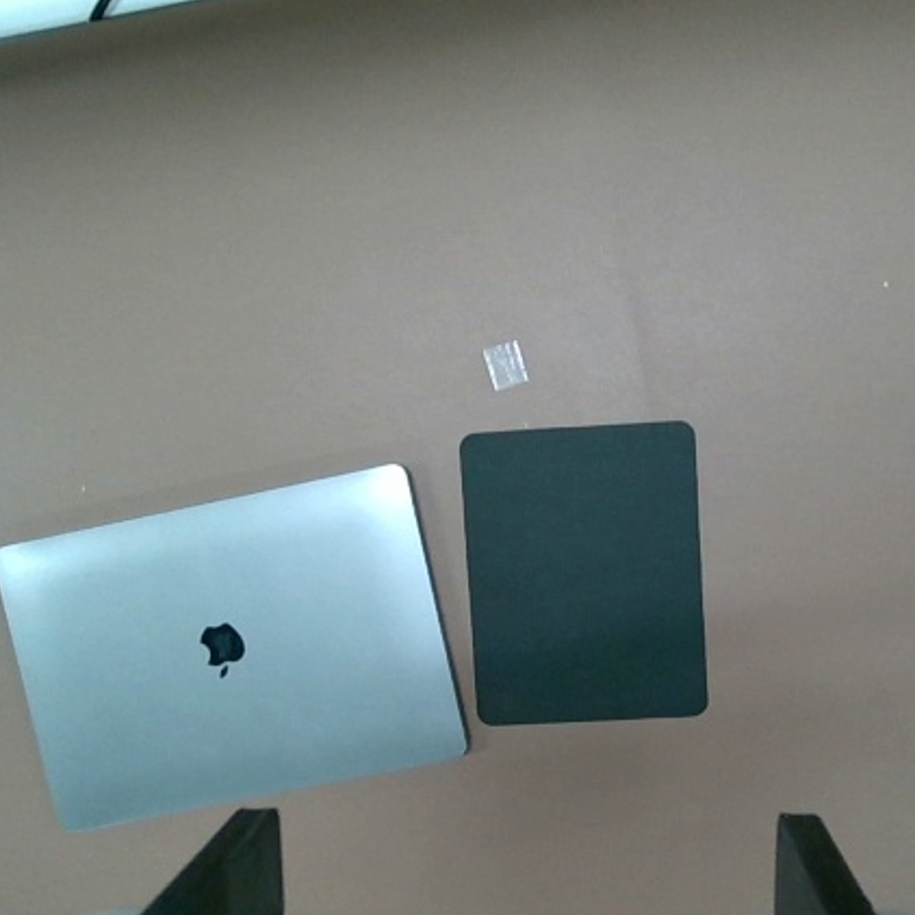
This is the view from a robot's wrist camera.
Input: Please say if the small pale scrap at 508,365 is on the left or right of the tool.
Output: left
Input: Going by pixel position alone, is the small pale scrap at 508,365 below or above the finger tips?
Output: above
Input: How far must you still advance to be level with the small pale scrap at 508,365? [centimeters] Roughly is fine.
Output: 43
